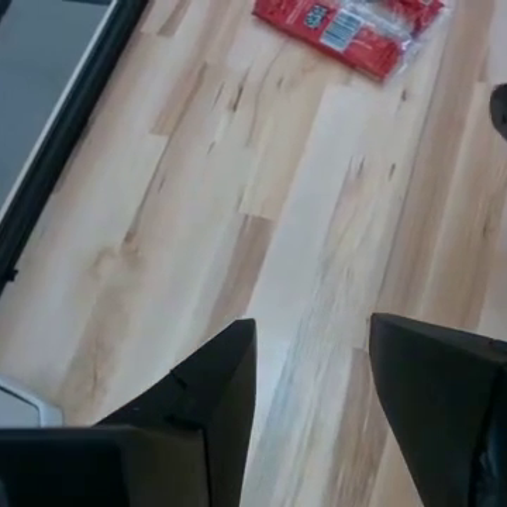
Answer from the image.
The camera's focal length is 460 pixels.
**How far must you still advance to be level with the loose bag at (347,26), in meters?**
The loose bag at (347,26): 0.399 m.

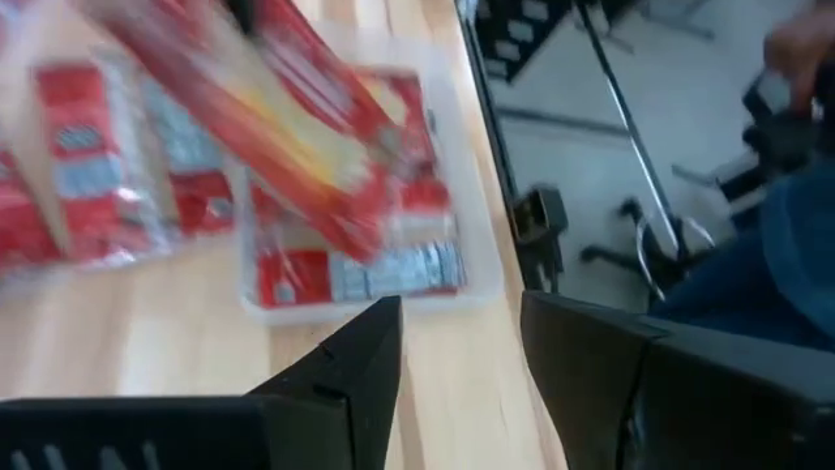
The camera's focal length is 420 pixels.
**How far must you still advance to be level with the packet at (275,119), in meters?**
The packet at (275,119): 0.133 m.

